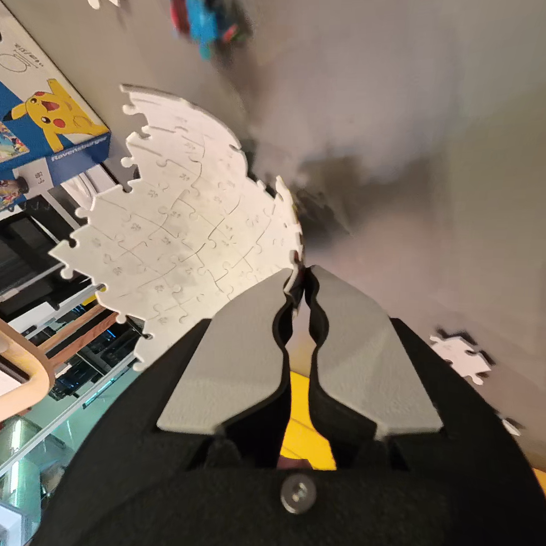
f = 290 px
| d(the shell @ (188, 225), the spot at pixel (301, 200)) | 0.085 meters |
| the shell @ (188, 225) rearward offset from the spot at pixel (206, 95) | 0.045 meters |
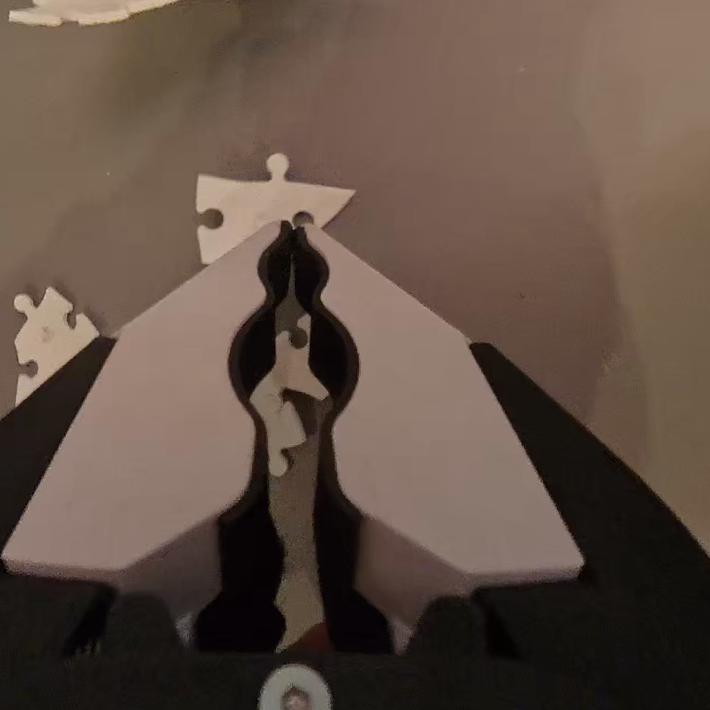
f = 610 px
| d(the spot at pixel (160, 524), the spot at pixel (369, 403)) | 0.032 meters |
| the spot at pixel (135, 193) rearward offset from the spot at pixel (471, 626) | 0.108 meters |
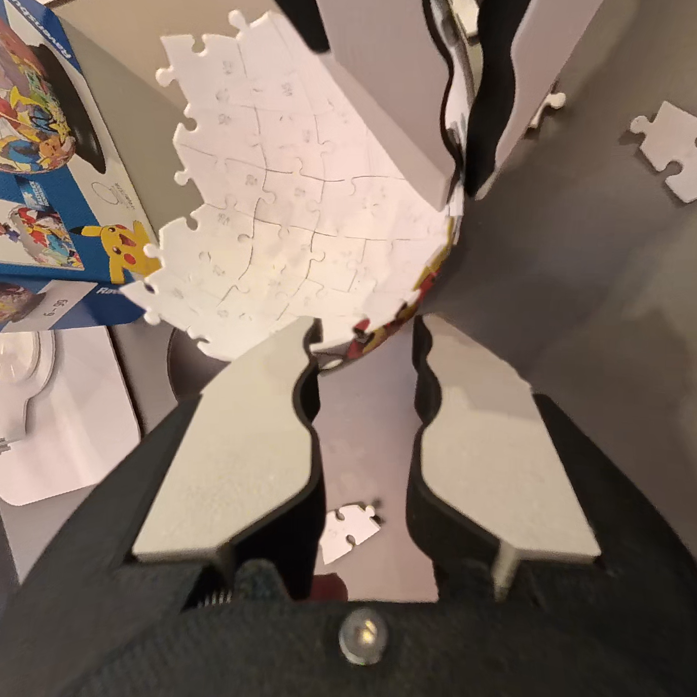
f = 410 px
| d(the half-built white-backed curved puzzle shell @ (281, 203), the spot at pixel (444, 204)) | 0.088 meters |
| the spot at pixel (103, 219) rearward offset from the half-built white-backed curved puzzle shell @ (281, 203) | 0.038 meters |
